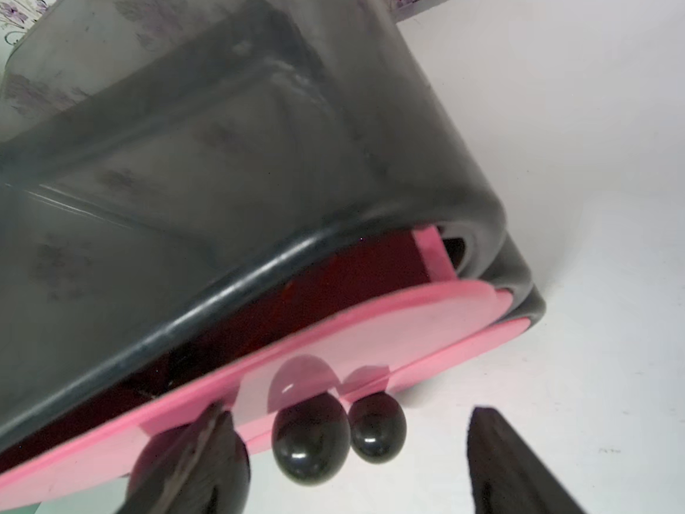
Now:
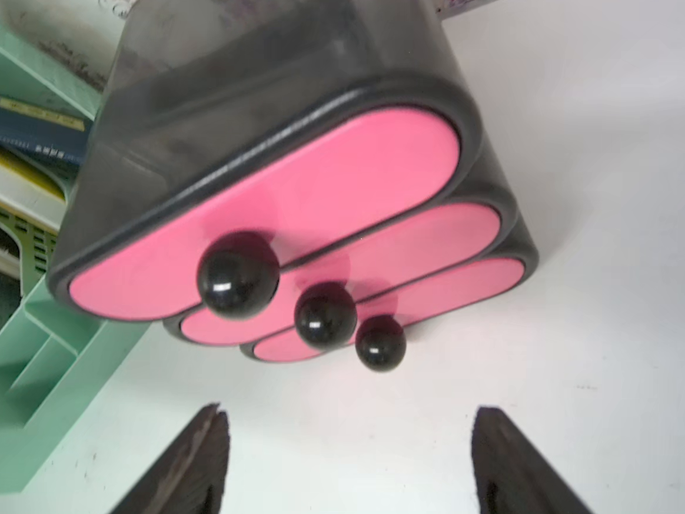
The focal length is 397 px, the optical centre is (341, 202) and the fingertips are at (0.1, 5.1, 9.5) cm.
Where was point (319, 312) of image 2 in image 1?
[304, 441]
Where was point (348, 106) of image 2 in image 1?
[316, 249]
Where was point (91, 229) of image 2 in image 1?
out of view
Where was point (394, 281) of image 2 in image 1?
[387, 367]
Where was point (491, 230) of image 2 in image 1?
[502, 306]
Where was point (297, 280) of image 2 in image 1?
[272, 401]
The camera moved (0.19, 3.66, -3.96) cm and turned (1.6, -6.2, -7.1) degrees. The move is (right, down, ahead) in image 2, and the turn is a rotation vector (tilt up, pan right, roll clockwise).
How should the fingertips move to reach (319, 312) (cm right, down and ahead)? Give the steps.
In image 1: (304, 441)
Lens distortion: small
Corrected for the turn = (304, 441) rotated by (-1.6, 6.2, 7.1) degrees = (317, 450)
Parallax in y = 450 - 312 = 138 px
Pixels from centre = 450 - 202 = 248 px
Depth = (focal length · move down - pixels from centre · move ahead) / parallax = (397 · 3.66 - 248 · (-3.96)) / 138 = (1453.02 - (-982.08)) / 138 = 2435.1 / 138 = 17.6 cm
Right of the camera ≈ -1.0 cm
Down from the camera ≈ 4.5 cm
From the fingertips = (right, down, depth) - fingertips = (-1.0, 4.5, 17.6) - (0.1, 5.1, 9.5) = (-1.1, -0.6, 8.1) cm
Between the fingers? no
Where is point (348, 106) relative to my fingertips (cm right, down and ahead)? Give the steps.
In image 1: (316, 249)
Lens distortion: small
Corrected for the turn = (316, 249) rotated by (-1.6, 6.2, 7.1) degrees = (353, 259)
Parallax in y = 259 - 106 = 153 px
Pixels from centre = 259 - 202 = 57 px
Depth = (focal length · move down - pixels from centre · move ahead) / parallax = (397 · 3.66 - 57 · (-3.96)) / 153 = (1453.02 - (-225.72)) / 153 = 1678.74 / 153 = 11.0 cm
Right of the camera ≈ 0.2 cm
Down from the camera ≈ -2.5 cm
From the fingertips = (right, down, depth) - fingertips = (0.2, -2.5, 11.0) - (0.1, 5.1, 9.5) = (0.1, -7.6, 1.5) cm
Between the fingers? no
